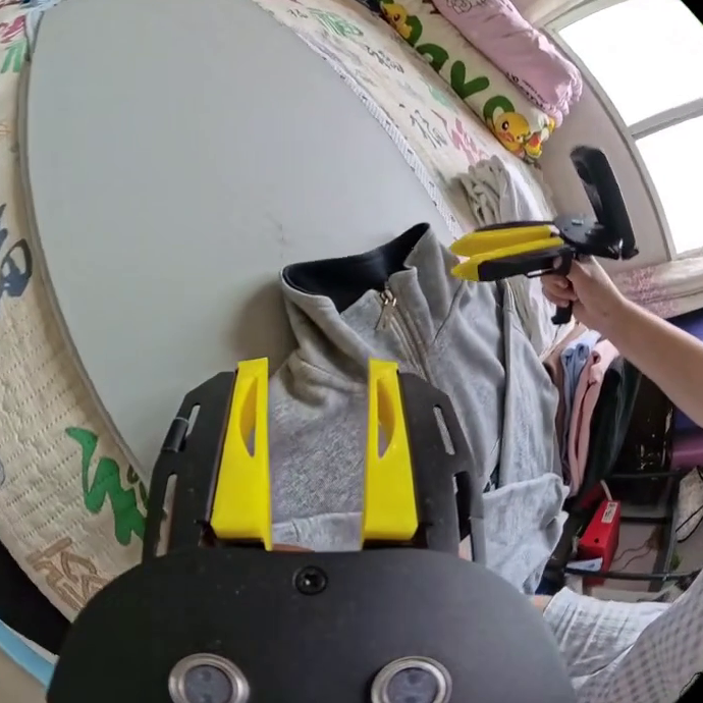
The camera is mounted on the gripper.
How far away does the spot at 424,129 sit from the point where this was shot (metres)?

0.412 metres.

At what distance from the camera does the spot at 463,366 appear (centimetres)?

29.9 centimetres.

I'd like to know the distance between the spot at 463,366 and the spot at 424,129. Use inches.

16.6 inches.

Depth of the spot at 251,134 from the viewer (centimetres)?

21.7 centimetres.

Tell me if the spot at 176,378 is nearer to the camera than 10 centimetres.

No.

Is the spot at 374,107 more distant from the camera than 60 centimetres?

No.

